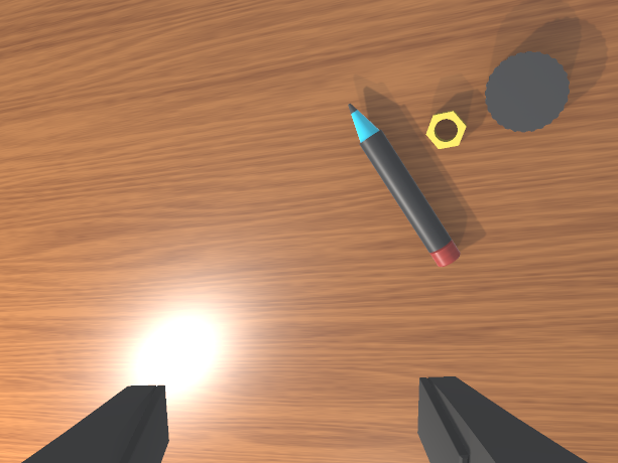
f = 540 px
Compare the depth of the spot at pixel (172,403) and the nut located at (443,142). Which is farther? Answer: The spot at pixel (172,403)
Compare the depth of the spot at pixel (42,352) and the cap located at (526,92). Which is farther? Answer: The spot at pixel (42,352)
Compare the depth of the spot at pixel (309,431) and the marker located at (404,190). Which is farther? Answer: The spot at pixel (309,431)
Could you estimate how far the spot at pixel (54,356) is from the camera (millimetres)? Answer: 454 millimetres
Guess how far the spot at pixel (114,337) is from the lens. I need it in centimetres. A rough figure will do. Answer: 43 centimetres
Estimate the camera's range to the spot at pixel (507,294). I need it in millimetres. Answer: 327 millimetres
